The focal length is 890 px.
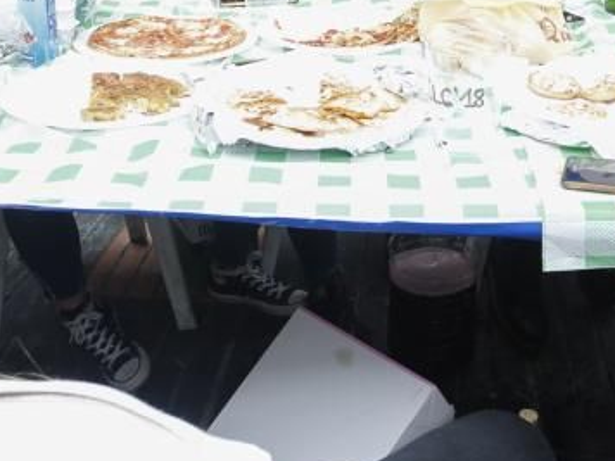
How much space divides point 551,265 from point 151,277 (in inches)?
79.7

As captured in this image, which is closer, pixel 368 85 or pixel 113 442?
pixel 113 442

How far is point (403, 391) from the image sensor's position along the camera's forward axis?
1.92m

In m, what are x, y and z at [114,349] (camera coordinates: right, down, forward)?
(-0.54, 0.33, 2.65)

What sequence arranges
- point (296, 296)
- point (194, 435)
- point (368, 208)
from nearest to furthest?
point (194, 435), point (368, 208), point (296, 296)

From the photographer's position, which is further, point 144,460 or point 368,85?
point 368,85

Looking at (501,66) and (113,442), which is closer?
(113,442)

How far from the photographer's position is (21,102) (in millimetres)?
1701

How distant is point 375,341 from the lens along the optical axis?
2772mm

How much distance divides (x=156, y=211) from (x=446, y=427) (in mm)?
583

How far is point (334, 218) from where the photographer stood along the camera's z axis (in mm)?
1373

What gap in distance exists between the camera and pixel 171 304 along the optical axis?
9.59 ft

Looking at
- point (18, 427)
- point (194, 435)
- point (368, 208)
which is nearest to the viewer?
point (18, 427)

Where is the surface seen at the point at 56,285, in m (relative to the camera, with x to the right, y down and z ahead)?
(-0.72, 0.15, 2.65)

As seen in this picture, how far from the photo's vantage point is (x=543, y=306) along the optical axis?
272cm

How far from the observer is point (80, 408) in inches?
38.7

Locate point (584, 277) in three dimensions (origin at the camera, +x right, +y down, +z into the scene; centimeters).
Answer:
(89, 14, 287)

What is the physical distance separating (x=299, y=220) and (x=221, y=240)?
1572mm

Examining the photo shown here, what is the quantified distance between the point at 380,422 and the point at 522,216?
70 centimetres

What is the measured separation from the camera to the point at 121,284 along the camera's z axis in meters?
3.12

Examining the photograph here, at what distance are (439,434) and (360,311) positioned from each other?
143 centimetres

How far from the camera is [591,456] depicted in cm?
231

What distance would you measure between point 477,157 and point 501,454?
47cm
